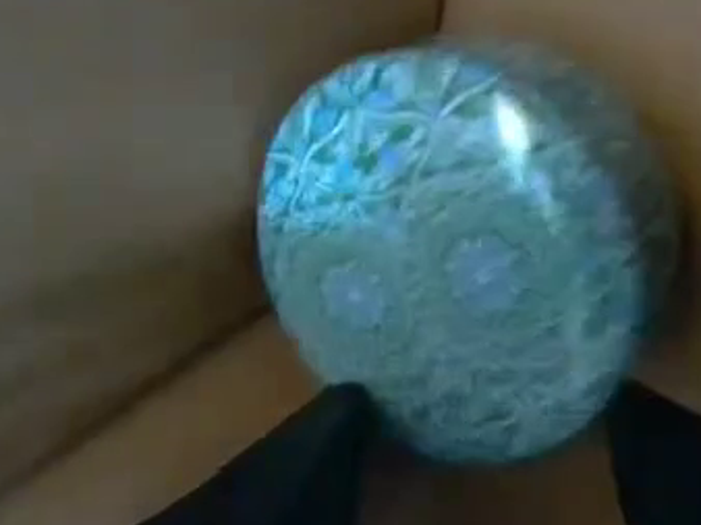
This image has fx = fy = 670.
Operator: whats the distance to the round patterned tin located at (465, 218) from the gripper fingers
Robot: Approximately 36mm.
